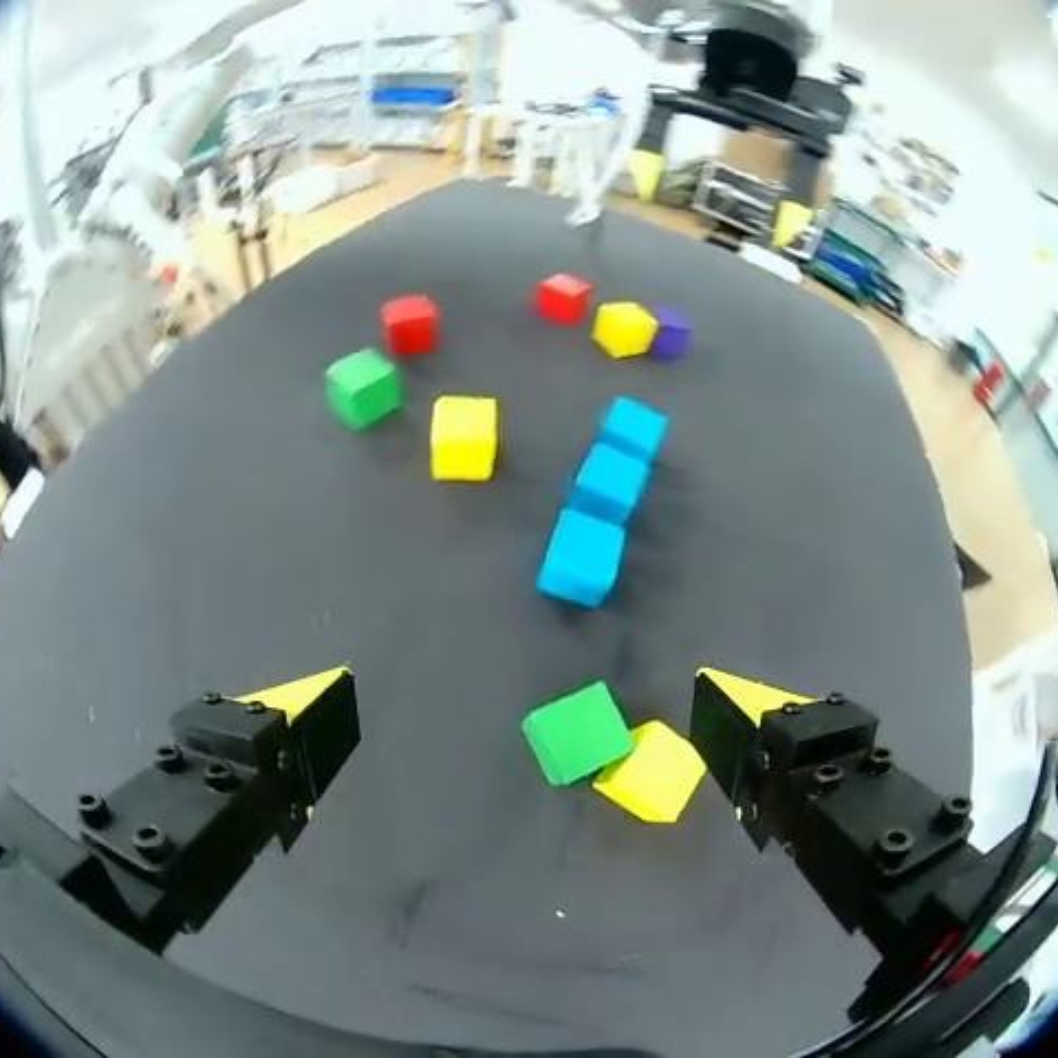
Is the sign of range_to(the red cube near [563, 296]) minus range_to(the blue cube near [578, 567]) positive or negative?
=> positive
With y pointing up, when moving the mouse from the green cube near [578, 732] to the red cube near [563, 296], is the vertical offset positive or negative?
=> positive
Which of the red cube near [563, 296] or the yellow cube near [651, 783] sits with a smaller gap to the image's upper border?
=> the red cube
